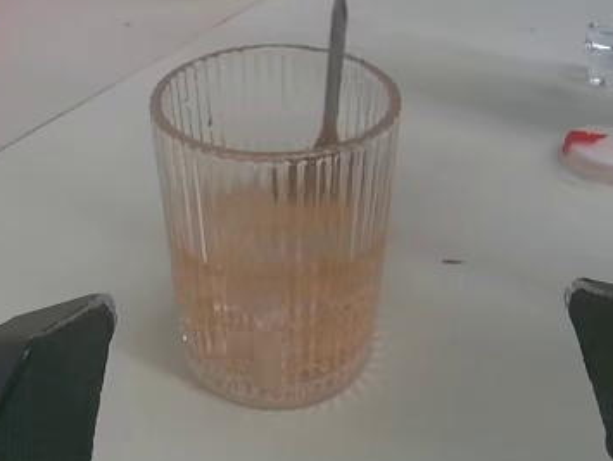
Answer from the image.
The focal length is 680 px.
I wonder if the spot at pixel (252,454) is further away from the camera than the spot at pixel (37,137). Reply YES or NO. NO
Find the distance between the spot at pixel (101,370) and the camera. 9.3 cm
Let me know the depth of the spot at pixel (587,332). 9.6 cm
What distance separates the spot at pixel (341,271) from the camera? 19.0 cm
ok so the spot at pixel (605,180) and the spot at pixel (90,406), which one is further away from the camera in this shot The spot at pixel (605,180)
